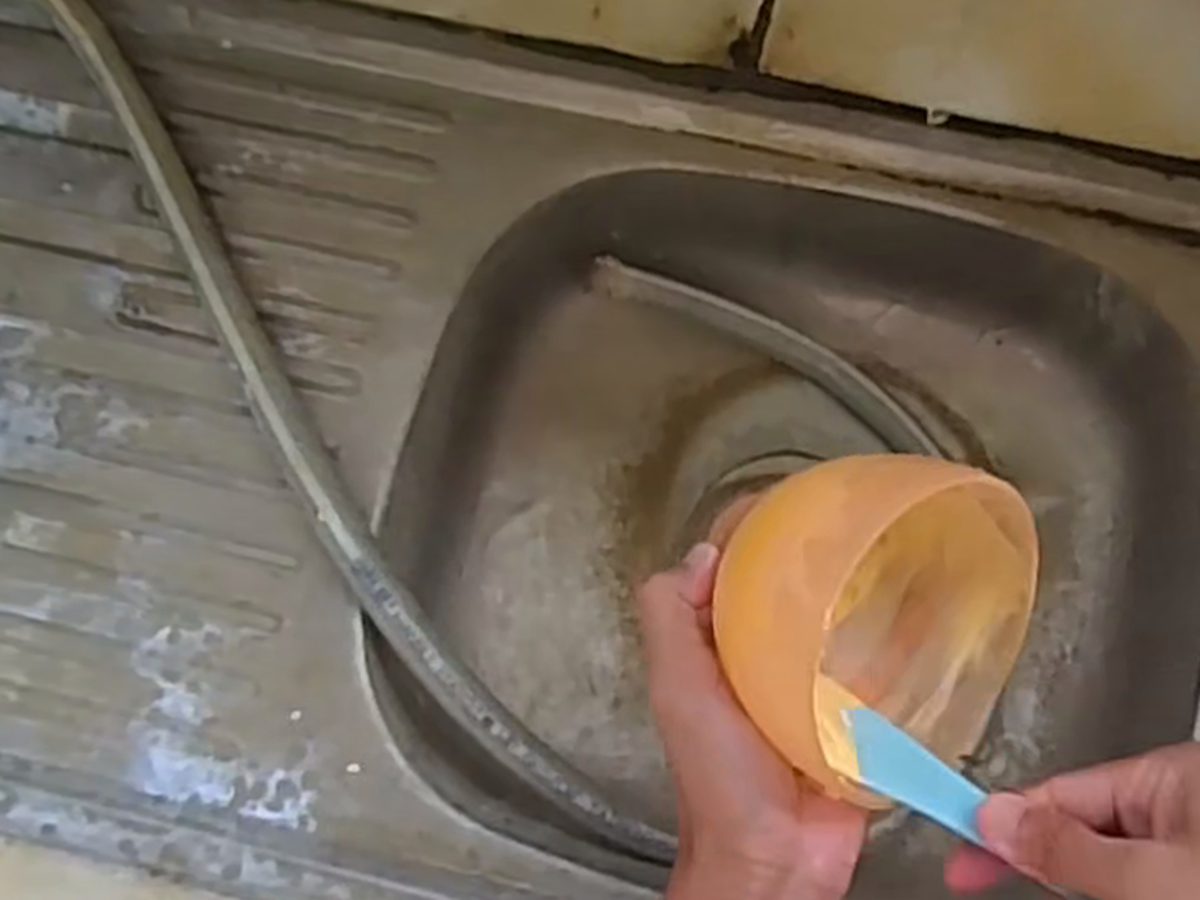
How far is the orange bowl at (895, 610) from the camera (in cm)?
39.3
